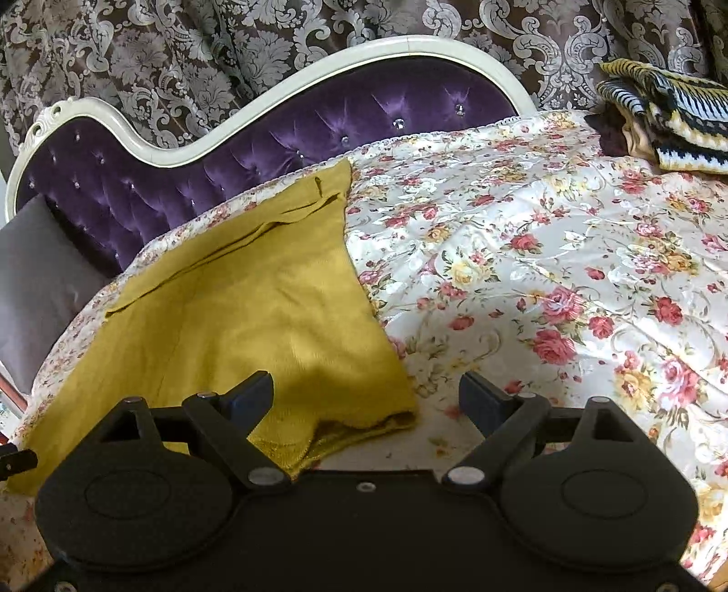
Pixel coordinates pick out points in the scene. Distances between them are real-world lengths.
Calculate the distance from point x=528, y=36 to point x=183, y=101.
Approximately 71.5cm
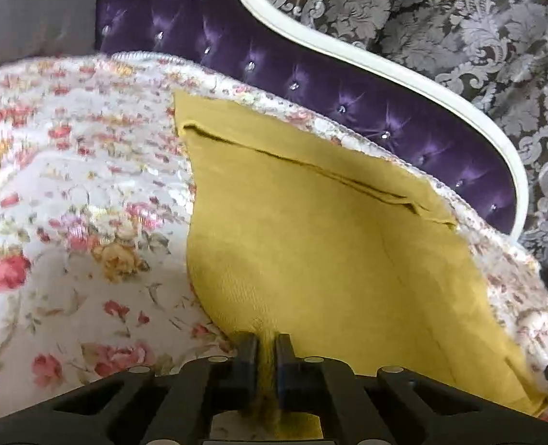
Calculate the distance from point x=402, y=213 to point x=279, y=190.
Approximately 20.9cm
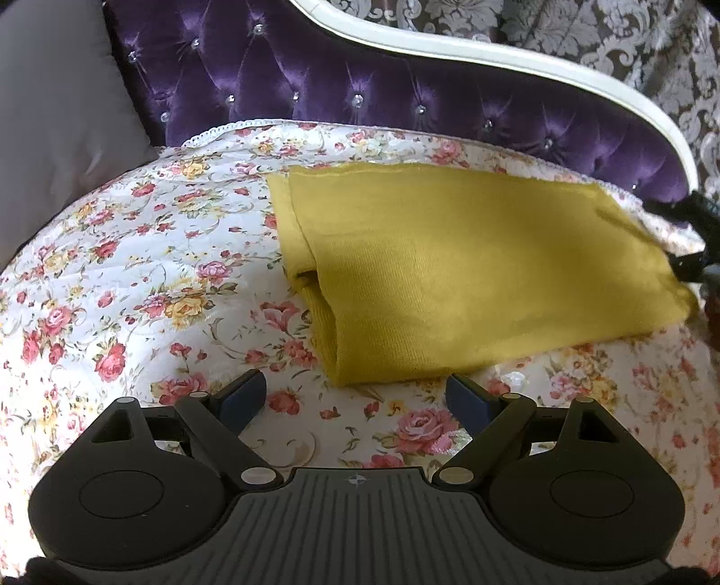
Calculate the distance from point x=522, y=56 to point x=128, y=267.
Approximately 55.0cm
